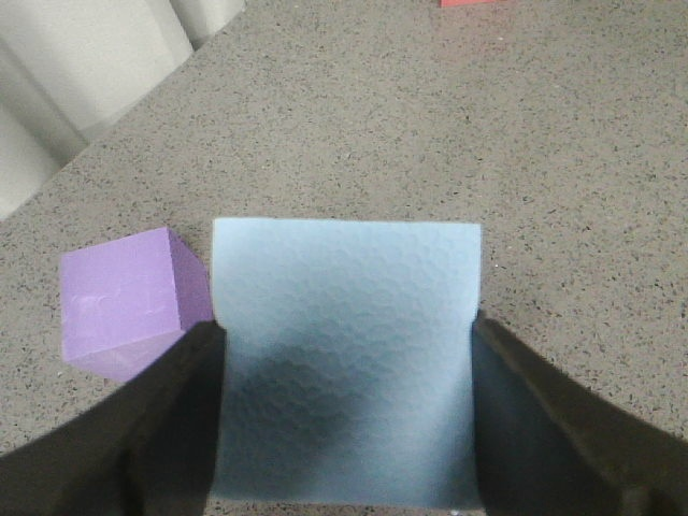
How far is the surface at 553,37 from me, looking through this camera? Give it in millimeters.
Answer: 396
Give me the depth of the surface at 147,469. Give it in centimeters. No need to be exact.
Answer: 7
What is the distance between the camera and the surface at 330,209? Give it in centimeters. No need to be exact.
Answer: 35
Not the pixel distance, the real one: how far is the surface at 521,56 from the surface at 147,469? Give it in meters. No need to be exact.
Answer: 0.39
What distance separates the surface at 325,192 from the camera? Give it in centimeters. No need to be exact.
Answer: 35
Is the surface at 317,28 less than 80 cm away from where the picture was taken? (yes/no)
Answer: Yes.
